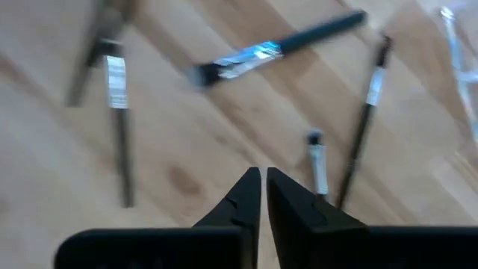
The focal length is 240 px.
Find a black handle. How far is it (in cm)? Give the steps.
Location: (321, 32)
Opposite edges: (281, 48), (366, 13)
Span in the image = √((366 − 281)² + (48 − 13)²) = 92 px
Physical span ≈ 7.4 cm
Depth = focal length × physical span / span in the image = 240 × 7.4 / 92 = 19.3 cm
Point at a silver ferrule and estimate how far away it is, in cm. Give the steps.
Location: (261, 53)
Opposite edges: (219, 71), (279, 47)
Span in the image = √((279 − 219)² + (71 − 47)²) = 65 px
Physical span ≈ 5.0 cm
Depth = focal length × physical span / span in the image = 240 × 5.0 / 65 = 18.5 cm
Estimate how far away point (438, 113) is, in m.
0.199
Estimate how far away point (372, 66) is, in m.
0.194
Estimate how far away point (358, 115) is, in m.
0.198
